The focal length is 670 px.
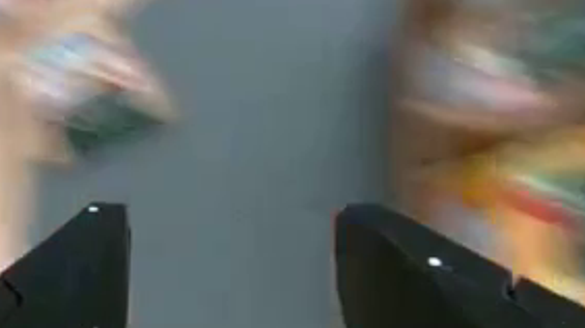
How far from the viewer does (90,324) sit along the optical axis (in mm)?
74

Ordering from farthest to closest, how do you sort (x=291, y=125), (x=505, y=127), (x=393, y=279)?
(x=291, y=125) > (x=505, y=127) > (x=393, y=279)

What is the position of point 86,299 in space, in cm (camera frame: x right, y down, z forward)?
(-2.2, 1.5, 7.1)

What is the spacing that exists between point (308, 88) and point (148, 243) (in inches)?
4.36

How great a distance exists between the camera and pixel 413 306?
0.084 m

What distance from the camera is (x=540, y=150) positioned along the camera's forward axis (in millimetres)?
272

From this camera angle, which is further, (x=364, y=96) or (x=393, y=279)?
(x=364, y=96)

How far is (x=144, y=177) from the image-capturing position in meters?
0.296

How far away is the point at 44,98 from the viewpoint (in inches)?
12.08

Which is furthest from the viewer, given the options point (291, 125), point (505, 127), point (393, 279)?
point (291, 125)

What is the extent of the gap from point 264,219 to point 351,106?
0.243ft

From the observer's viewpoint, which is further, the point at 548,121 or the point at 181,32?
the point at 181,32

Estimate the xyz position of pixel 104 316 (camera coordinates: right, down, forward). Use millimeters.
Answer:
(-23, 19, 82)

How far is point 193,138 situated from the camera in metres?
0.310

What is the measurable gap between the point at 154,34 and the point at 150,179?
0.087 metres

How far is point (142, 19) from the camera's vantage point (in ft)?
1.129

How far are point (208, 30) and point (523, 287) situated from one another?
0.286 metres

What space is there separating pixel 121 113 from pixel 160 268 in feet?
0.262

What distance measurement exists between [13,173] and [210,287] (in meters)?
0.104

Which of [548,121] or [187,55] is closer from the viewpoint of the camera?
[548,121]

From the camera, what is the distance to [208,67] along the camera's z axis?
33.2 centimetres

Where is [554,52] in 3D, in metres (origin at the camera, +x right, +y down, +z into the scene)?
(0.101, -0.045, 0.283)

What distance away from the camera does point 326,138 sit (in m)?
0.319
